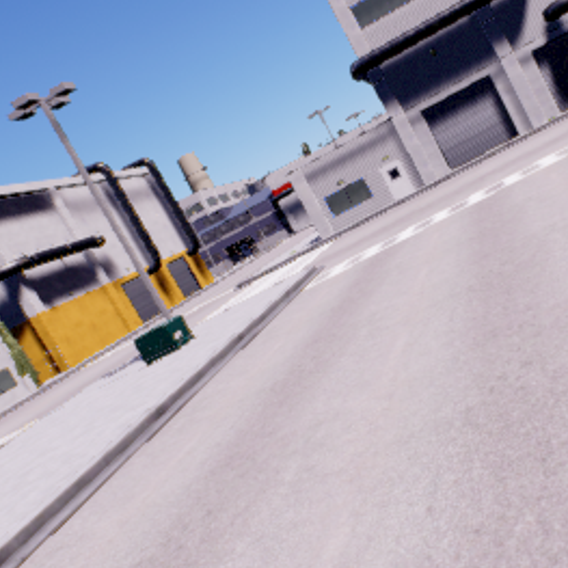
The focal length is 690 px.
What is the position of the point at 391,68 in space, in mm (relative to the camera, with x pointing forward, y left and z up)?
(43797, -7176, 14173)

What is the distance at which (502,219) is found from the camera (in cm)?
1579

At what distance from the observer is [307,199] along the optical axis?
155ft

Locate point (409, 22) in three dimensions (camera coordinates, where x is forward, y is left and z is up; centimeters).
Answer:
(4284, -816, 1691)

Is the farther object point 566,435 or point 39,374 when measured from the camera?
point 39,374

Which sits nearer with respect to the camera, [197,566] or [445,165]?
[197,566]

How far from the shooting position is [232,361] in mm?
17524

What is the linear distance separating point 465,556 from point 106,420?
14235 millimetres

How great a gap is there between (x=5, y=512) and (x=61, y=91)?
16520mm

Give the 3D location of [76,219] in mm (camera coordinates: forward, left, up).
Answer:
(70338, 18829, 6447)

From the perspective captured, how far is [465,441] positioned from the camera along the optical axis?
5.75 meters

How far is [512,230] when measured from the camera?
13698mm

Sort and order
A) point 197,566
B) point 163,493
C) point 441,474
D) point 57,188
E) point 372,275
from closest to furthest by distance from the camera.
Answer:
1. point 441,474
2. point 197,566
3. point 163,493
4. point 372,275
5. point 57,188

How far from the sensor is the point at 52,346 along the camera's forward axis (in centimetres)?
5960

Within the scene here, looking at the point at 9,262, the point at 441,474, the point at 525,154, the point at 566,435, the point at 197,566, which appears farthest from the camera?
the point at 9,262

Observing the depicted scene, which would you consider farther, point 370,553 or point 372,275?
point 372,275

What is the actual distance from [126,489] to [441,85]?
3799 centimetres

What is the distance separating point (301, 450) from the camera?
8052 millimetres

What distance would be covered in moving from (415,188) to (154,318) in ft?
113

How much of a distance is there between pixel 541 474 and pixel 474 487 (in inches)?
22.1

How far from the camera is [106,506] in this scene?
10.7 meters

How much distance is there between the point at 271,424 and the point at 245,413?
1.58 m

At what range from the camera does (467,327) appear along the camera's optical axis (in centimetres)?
890
